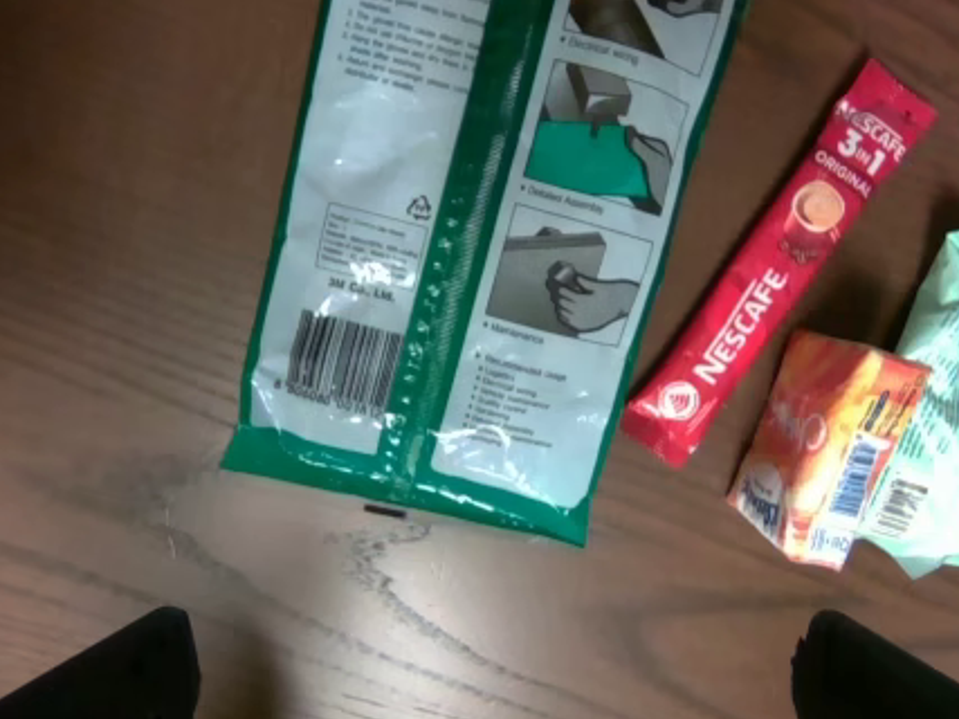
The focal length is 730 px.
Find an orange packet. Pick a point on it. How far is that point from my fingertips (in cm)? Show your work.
Where the fingertips would meet: pixel (484, 650), depth: about 9.5 cm
Orange packet: pixel (847, 392), depth: about 23.2 cm
Ahead = object depth - fingertip depth = 23.2 - 9.5 = 13.7 cm
Right of the fingertips: about 11.5 cm
Down from the fingertips: about -3.4 cm
Total distance = sqrt(ahead^2 + right^2 + down^2) = sqrt(13.7^2 + 11.5^2 + (-3.4)^2) = 18.2 cm
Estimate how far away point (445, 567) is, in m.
0.292
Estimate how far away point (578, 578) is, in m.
0.296
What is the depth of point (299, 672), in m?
0.299
